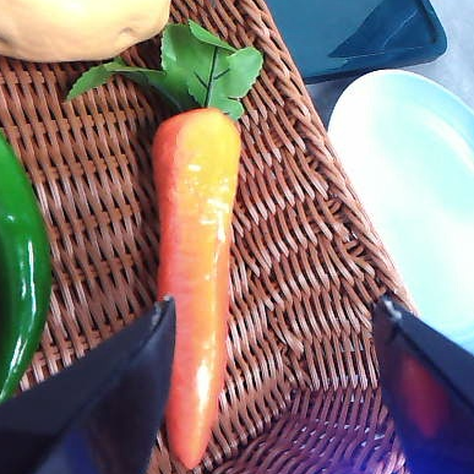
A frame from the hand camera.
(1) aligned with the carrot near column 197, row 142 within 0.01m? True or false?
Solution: false
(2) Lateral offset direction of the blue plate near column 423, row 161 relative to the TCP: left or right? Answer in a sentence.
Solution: Pretty sure it's right.
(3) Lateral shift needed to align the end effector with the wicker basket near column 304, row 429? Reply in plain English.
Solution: 0.004m right to line up with the wicker basket near column 304, row 429.
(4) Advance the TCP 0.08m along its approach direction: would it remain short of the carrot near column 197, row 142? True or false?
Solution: true
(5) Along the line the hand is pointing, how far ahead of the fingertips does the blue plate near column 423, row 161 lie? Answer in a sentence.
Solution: That'd be 0.282m.
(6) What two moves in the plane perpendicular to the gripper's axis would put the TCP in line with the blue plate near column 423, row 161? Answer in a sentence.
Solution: The alignment correction needed for the blue plate near column 423, row 161 in the end effector's frame is 0.105m right and 0.040m down.
